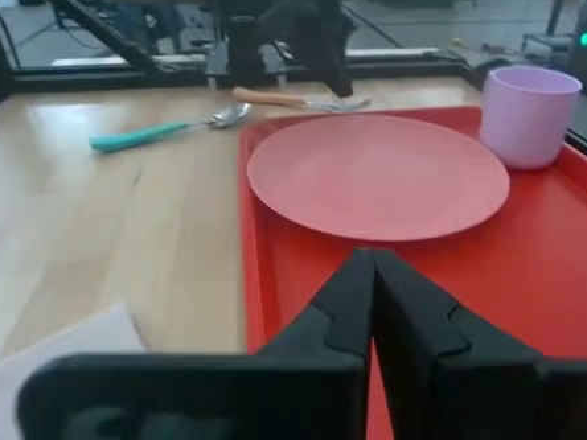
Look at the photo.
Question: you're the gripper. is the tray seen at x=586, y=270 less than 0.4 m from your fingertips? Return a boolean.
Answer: True

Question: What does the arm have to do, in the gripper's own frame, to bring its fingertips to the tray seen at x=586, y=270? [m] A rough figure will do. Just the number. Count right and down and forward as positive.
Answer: [0.18, 0.11, 0.19]

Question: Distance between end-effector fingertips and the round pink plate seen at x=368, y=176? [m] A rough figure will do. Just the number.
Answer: 0.32

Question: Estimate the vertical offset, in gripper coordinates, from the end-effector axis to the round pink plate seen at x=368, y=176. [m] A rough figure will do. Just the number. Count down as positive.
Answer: 0.07

